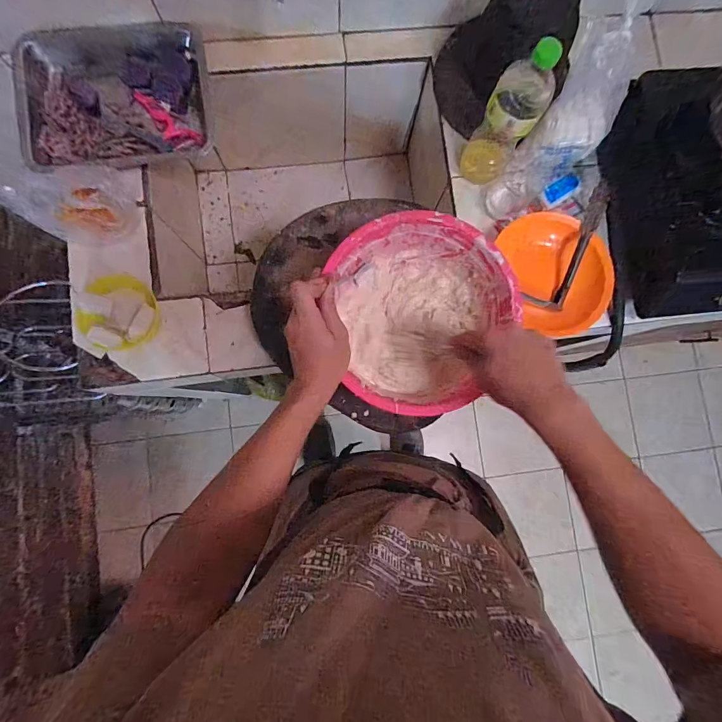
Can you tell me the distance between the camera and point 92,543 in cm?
123.6

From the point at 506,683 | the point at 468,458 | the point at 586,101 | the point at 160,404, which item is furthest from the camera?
the point at 468,458

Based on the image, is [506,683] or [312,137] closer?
[506,683]

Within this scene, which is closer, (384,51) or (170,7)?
(170,7)

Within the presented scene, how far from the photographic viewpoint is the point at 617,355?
143.0cm

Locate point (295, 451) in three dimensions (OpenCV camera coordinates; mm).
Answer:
(-73, 100, 425)

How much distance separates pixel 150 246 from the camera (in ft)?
2.12

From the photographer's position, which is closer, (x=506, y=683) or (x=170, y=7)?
(x=506, y=683)

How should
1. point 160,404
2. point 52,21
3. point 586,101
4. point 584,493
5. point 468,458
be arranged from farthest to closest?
1. point 468,458
2. point 160,404
3. point 52,21
4. point 586,101
5. point 584,493

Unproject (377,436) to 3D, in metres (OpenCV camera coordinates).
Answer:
(0.056, 0.263, 1.332)

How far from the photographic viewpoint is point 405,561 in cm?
29.8

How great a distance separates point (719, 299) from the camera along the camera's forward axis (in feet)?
1.99

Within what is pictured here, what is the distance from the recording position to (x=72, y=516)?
3.888 ft

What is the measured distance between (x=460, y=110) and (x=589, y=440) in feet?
1.91

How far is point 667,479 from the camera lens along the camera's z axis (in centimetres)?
151.2

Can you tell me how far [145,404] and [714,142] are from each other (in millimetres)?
1189

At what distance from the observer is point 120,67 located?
645 mm

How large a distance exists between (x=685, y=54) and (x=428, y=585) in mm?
1174

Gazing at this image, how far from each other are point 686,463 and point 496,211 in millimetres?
1435

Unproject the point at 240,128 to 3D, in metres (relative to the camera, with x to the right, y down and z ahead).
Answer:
(-0.245, -0.473, 0.780)

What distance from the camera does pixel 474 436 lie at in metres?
1.40

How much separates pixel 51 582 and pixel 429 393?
1264mm

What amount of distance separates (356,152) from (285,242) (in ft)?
1.49
